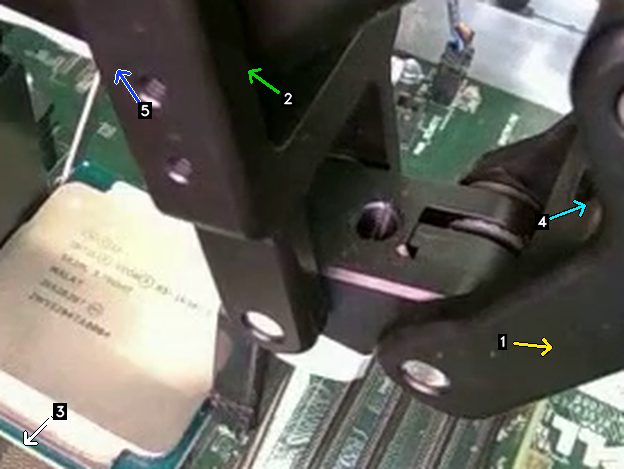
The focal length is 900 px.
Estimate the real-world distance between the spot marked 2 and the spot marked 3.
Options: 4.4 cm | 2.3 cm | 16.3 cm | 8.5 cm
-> 8.5 cm
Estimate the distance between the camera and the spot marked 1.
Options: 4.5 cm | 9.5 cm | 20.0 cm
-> 9.5 cm
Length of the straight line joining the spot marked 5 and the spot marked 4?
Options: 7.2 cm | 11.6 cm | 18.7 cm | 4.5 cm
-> 4.5 cm
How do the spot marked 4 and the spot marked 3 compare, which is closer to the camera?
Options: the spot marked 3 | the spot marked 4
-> the spot marked 4
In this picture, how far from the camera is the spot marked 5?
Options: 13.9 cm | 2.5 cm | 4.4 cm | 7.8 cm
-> 7.8 cm
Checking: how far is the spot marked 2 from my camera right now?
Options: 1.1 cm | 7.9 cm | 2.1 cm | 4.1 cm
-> 7.9 cm
